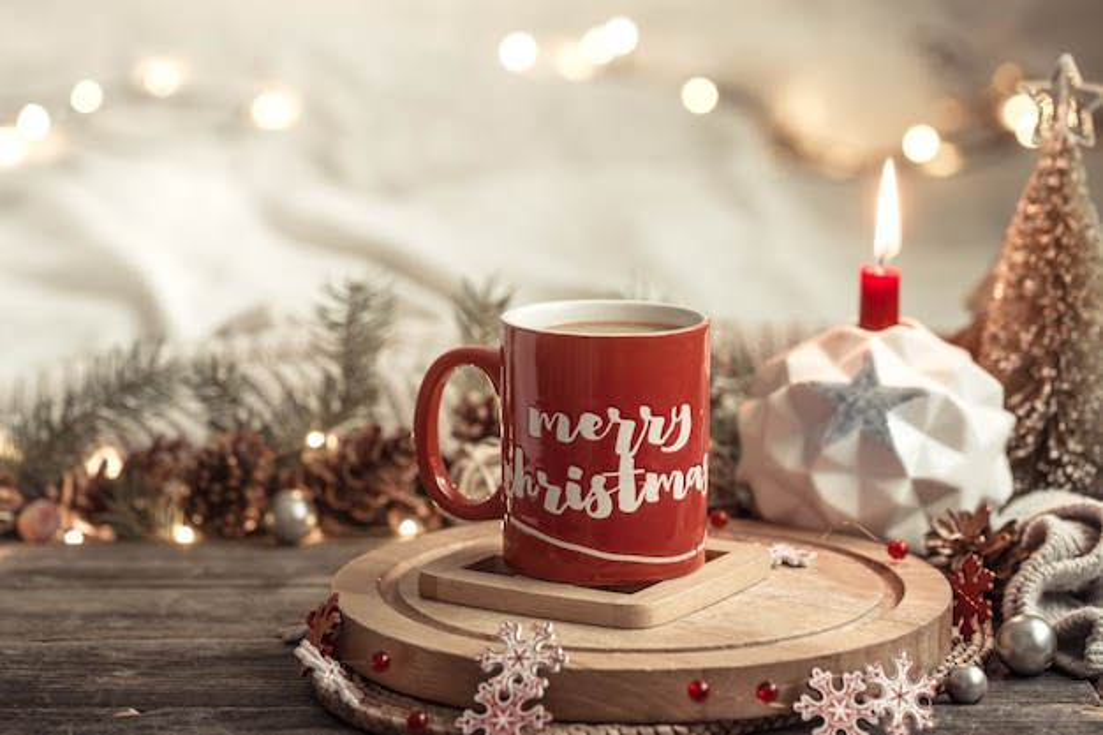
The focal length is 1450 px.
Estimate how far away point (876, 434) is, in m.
0.920
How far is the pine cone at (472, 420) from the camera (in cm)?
110.4
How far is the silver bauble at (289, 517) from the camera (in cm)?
106.5
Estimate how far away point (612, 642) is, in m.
0.702
